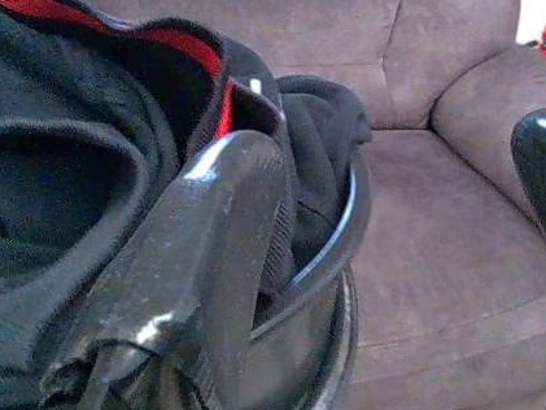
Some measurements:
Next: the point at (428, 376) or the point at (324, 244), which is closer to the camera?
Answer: The point at (324, 244).
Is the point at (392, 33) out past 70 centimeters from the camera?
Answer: Yes.
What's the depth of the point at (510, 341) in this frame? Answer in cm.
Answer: 64.6 centimeters.
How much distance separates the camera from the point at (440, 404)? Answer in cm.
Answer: 70.4 centimeters.
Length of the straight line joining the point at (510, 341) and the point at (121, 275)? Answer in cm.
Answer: 68.0 centimeters.
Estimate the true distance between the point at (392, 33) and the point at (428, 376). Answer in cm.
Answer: 62.9 centimeters.
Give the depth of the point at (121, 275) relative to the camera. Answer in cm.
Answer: 6.4 centimeters.
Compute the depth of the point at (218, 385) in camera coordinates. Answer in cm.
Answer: 6.8 centimeters.
